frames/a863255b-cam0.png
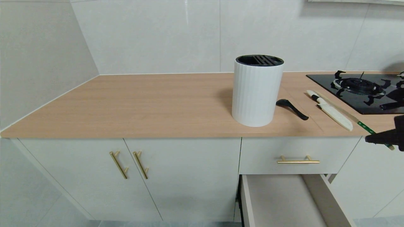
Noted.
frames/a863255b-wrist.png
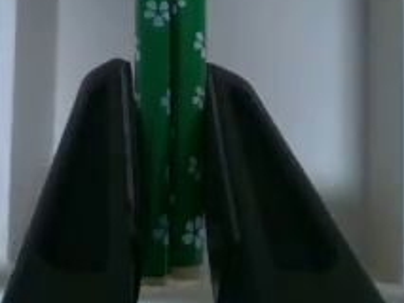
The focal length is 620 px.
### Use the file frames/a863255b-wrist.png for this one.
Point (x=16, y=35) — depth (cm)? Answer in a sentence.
That's 50.5 cm.

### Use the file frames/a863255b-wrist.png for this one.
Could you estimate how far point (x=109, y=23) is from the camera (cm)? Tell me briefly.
Close to 65.1 cm.

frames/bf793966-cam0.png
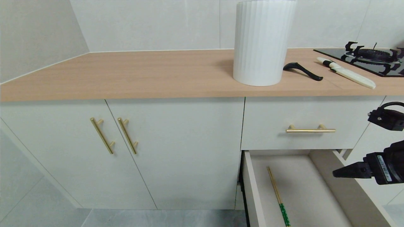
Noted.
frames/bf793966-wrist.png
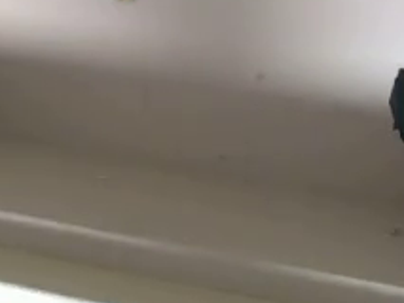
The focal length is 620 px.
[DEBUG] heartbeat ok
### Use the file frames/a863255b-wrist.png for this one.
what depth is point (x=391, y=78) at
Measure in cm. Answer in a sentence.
That's 56.9 cm.

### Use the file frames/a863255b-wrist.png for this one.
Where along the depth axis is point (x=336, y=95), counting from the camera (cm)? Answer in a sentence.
Point (x=336, y=95) sits about 65.6 cm away.

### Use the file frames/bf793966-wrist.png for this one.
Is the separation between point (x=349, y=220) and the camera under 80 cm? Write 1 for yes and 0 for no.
1

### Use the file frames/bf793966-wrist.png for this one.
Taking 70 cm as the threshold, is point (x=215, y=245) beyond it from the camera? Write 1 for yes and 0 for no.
0

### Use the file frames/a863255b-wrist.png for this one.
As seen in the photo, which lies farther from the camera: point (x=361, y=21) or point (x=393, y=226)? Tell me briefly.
Probably point (x=361, y=21).

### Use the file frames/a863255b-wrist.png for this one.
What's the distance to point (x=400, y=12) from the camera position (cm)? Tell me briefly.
53.7 cm from the camera.

